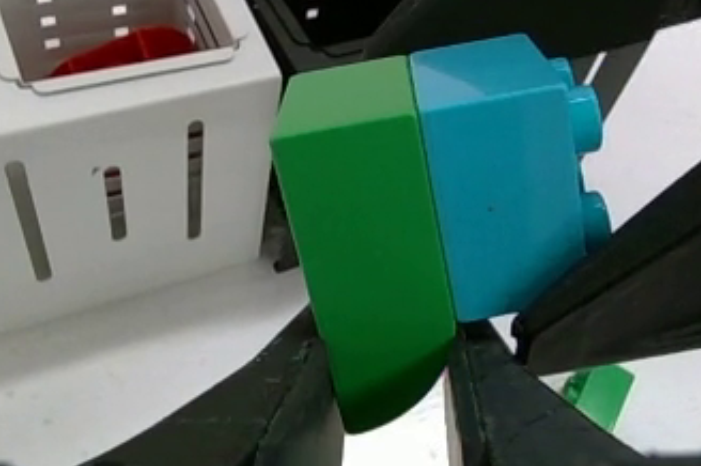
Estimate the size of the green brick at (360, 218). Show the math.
True size: about 5.3 cm
Endpoints: (333, 70), (396, 415)
Size in the image = sqrt((396 - 333)^2 + (415 - 70)^2) = 351 px
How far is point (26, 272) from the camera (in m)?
0.326
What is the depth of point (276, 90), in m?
0.307
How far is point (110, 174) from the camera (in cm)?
30.4
